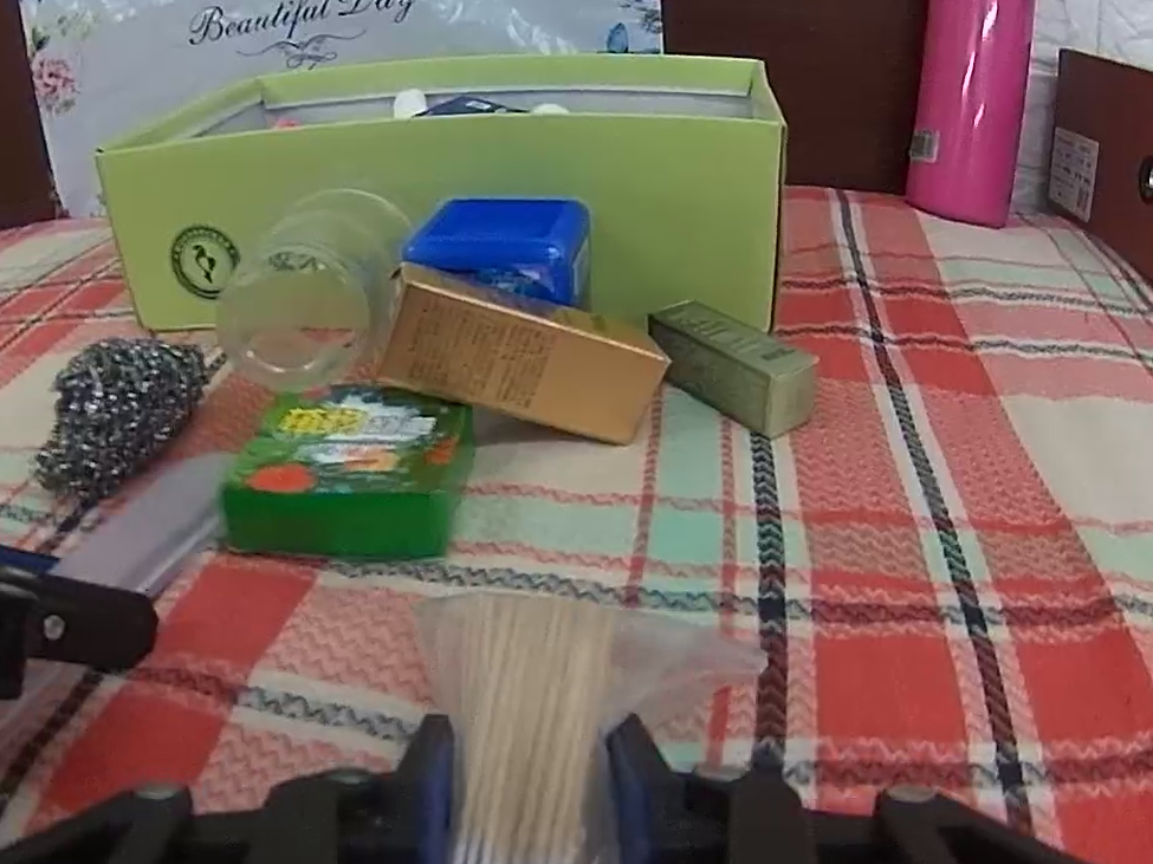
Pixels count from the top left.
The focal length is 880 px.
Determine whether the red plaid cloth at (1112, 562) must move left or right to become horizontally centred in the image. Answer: left
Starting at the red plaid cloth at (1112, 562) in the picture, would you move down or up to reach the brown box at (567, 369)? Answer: up
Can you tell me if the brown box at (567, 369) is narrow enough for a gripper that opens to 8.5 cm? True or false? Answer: true
